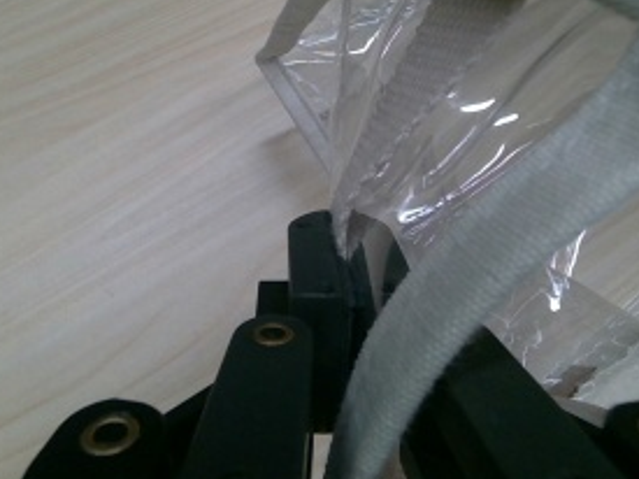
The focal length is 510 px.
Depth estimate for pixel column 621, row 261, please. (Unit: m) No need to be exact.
0.25 m.
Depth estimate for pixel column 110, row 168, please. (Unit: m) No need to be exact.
0.25 m.
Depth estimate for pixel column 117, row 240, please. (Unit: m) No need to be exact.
0.24 m.
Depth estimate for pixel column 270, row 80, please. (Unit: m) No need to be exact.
0.25 m.
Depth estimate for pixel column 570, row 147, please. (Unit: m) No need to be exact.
0.06 m.
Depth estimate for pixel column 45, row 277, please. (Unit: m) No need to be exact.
0.23 m.
